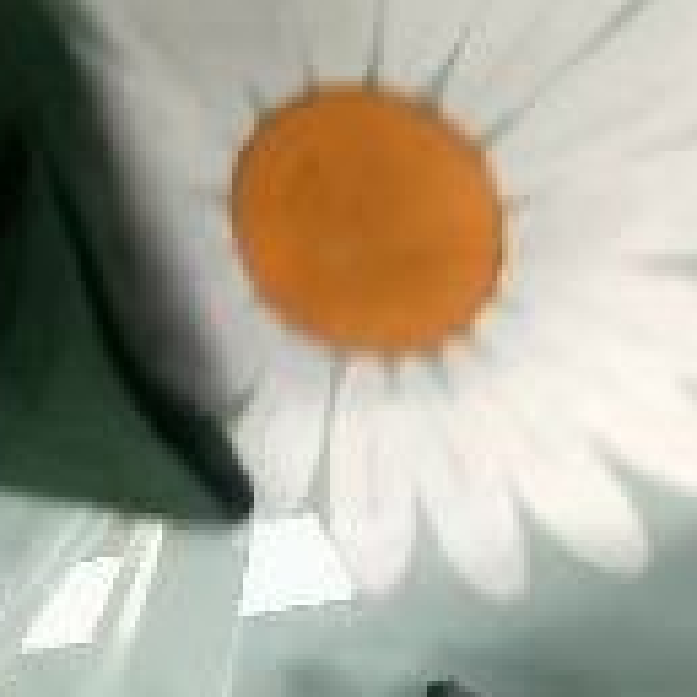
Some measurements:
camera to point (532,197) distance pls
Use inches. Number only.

7.1

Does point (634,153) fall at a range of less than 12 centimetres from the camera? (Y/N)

N.

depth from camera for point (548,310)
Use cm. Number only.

18.9

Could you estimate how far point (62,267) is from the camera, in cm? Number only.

20.5

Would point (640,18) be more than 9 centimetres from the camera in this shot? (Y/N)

Y.

